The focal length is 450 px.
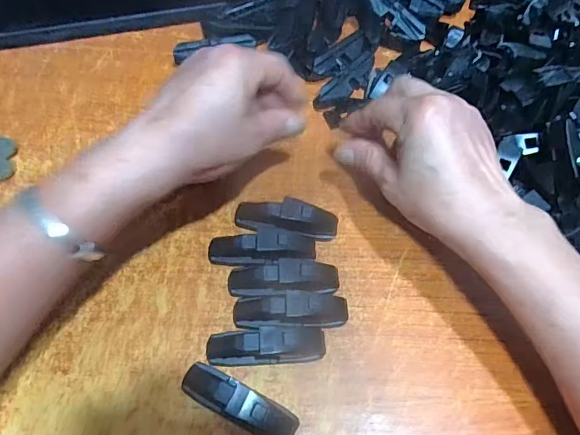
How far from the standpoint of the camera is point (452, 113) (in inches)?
10.43

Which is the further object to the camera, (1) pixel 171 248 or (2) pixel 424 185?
(1) pixel 171 248

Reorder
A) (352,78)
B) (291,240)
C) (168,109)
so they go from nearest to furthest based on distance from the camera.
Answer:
(168,109)
(291,240)
(352,78)

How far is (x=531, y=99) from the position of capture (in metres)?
0.343

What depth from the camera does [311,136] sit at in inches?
15.04

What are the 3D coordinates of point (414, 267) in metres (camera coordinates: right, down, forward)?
(0.091, 0.036, 0.329)

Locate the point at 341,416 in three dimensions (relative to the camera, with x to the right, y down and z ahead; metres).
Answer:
(0.032, 0.124, 0.280)

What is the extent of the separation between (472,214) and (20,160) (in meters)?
0.337

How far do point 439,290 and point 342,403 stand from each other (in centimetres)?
10.5

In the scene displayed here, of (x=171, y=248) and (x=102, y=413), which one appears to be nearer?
(x=102, y=413)

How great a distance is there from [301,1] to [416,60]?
0.118 metres

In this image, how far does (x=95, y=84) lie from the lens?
402 mm

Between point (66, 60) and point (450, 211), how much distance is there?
1.193 ft

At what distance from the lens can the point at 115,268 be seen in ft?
1.055

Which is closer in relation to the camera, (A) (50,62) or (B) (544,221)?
(B) (544,221)

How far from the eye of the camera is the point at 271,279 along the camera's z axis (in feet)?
0.978

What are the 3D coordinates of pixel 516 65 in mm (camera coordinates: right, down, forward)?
(180, -121, 358)

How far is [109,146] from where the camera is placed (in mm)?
245

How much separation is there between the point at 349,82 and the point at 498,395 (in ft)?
0.880

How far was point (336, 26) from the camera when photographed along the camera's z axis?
0.417 meters

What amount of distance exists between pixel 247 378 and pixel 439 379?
0.124m

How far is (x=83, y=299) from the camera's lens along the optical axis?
308 mm

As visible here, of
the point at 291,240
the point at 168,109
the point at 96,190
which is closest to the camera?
the point at 96,190
